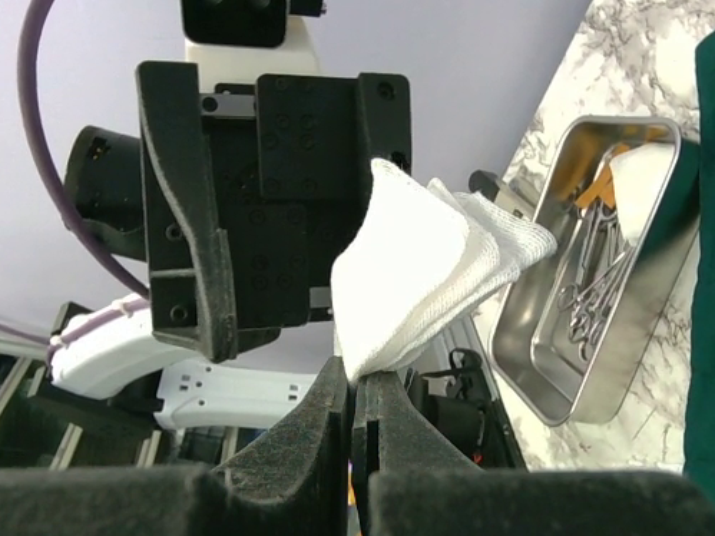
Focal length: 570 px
<question>What's the camera depth reading for the point at (705, 386) (cm)? Round it. Return JSON.</question>
<answer>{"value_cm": 34}</answer>
<question>Is the point at (108, 91) set back farther from the camera than the point at (122, 427)? Return JSON.</question>
<answer>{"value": true}</answer>
<question>Give me the range from the camera to the point at (229, 37). Use cm. Round it. Return JSON.</question>
<answer>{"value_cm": 23}</answer>
<question>Kindly provide the distance between the point at (122, 427) and the point at (705, 386). Use cm. Round it. Return JSON.</question>
<answer>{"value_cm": 47}</answer>
<question>Quick one: depth of the point at (176, 16) (cm)? Round it. Return JSON.</question>
<answer>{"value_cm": 62}</answer>
